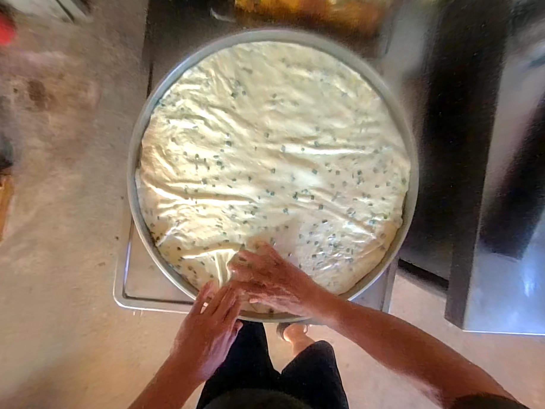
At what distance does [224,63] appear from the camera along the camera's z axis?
1.491ft

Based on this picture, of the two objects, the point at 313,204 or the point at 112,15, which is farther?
the point at 112,15

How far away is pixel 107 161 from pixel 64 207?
0.28 metres

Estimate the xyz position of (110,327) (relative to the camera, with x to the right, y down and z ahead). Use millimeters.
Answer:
(-818, 617, 1176)

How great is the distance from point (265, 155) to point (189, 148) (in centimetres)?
15.0

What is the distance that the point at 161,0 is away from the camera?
17.96 inches

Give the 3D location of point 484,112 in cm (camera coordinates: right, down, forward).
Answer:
(42.4, -18.4, 46.5)

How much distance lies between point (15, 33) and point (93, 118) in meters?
0.44

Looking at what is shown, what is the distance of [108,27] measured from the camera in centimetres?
104.5

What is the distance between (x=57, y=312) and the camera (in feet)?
3.87

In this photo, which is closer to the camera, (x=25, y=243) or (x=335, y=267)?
(x=335, y=267)

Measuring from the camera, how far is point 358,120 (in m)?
0.49

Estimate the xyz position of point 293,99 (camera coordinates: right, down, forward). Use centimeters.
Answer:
(4.3, -21.4, 47.4)

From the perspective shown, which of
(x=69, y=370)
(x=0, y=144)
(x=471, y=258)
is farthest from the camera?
(x=69, y=370)

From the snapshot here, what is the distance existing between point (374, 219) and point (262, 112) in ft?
1.08

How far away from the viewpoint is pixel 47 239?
108.5 centimetres

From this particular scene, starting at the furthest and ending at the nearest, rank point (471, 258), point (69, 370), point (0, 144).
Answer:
point (69, 370) > point (0, 144) > point (471, 258)

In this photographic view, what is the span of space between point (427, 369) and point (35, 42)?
1699 millimetres

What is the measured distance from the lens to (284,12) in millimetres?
471

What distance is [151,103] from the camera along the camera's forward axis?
0.43 metres

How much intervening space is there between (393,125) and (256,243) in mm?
386

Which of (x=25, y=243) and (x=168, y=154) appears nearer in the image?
(x=168, y=154)

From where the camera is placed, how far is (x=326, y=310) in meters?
0.41
